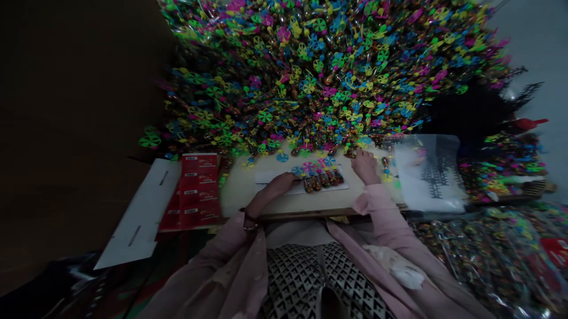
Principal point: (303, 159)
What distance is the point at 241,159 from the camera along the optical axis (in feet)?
1.59

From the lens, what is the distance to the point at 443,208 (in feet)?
1.64

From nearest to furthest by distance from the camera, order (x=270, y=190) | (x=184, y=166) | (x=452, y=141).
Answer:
(x=270, y=190) → (x=184, y=166) → (x=452, y=141)

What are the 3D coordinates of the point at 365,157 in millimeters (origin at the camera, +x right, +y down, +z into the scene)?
(204, -7, 460)

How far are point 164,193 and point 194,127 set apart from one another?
271mm

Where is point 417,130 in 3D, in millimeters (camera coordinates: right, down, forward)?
(492, -158, 608)

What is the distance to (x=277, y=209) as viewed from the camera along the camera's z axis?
0.39m

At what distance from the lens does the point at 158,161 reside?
0.41 metres

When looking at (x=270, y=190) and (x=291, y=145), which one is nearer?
(x=270, y=190)

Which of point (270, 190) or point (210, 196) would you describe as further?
point (210, 196)

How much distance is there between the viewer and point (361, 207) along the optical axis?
0.45 metres

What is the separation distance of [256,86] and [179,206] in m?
0.52

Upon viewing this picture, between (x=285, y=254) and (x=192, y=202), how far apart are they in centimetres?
31.3

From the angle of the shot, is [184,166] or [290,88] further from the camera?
[290,88]

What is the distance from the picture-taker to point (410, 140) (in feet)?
1.90

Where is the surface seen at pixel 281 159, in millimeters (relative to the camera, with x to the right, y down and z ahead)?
(-79, 5, 507)

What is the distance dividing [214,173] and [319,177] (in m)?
0.33

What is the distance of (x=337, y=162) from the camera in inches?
20.86

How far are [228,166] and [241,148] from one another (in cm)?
9.2

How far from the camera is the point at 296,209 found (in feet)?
1.41

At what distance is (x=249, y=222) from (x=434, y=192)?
661 millimetres

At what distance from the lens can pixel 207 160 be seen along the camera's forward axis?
42.9 centimetres

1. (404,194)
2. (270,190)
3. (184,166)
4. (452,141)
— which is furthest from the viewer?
(452,141)
